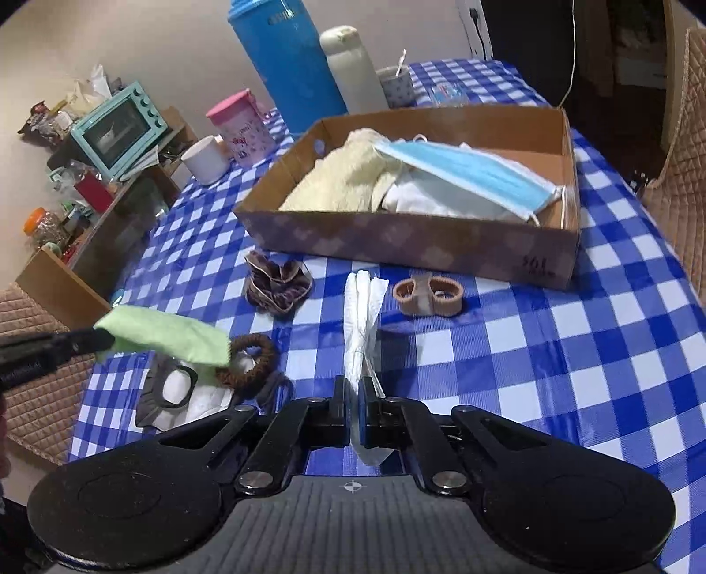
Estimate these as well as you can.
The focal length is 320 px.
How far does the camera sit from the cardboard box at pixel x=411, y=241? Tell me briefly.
10.4 inches.
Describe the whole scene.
A table with a checked blue and white cloth holds a cardboard box of fabric items and a face mask, with hair ties and cloths lying in front of it. A blue thermos, a white bottle and some cups stand behind the box. A black gripper is in the foreground, and another at the left edge is by a light green cloth.
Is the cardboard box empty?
No, it isn't.
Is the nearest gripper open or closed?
The nearest gripper is closed, or nearly so, with its jaws close together.
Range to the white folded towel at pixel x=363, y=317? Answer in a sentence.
Its depth is about 6.1 inches.
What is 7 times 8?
56
